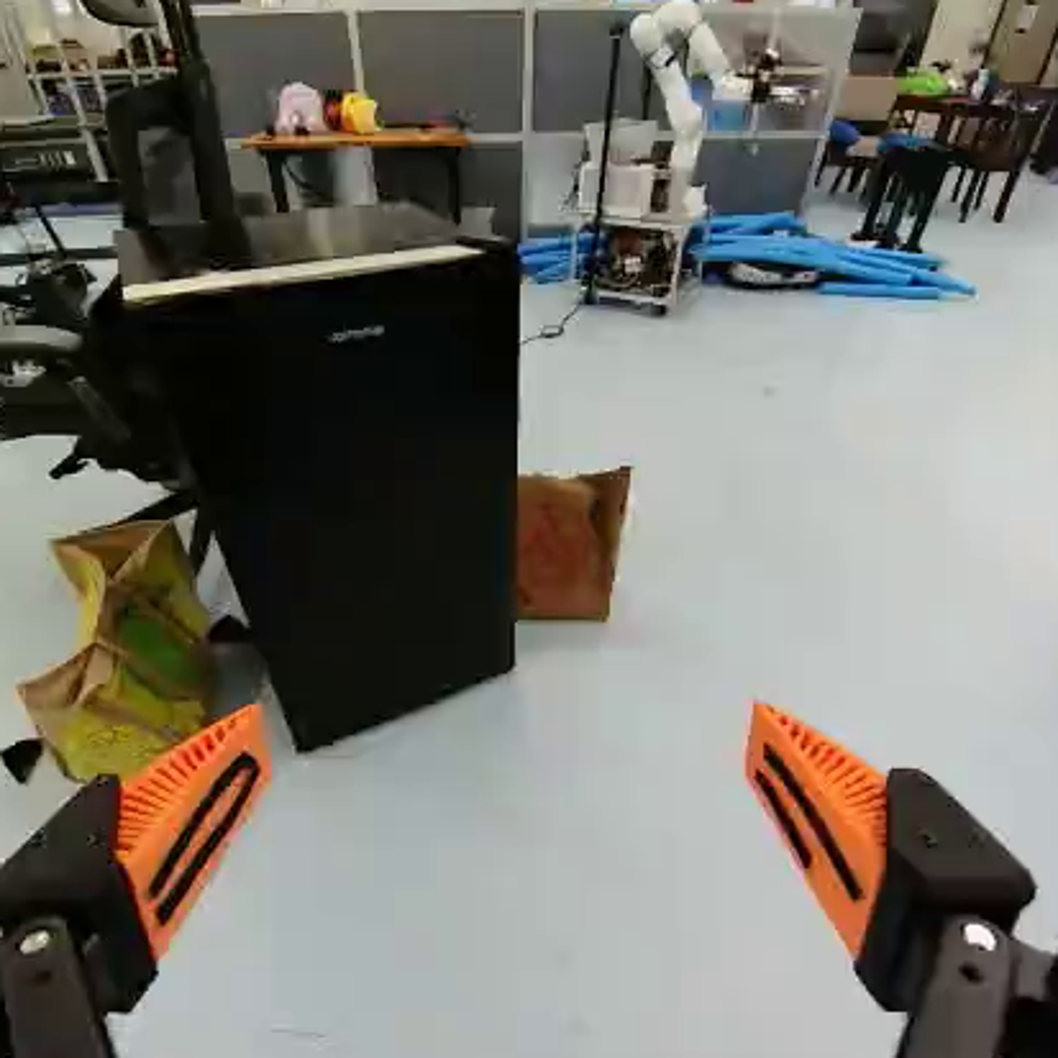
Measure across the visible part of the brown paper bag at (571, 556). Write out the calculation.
Real size: about 31.5 cm
Opposite edges: (570, 617), (573, 476)
Size in the image = sqrt((573 - 570)^2 + (617 - 476)^2) = 141 px
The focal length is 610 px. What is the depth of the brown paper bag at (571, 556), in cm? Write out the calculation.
Distance from the camera = focal length * real size / size in the image = 610 * 31.5 / 141 = 136.3 cm
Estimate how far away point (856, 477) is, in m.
1.869
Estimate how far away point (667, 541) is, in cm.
162.4
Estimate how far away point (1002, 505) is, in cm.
175.5
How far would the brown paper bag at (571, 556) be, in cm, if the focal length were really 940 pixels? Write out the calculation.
Distance from the camera = focal length * real size / size in the image = 940 * 31.5 / 141 = 210.0 cm
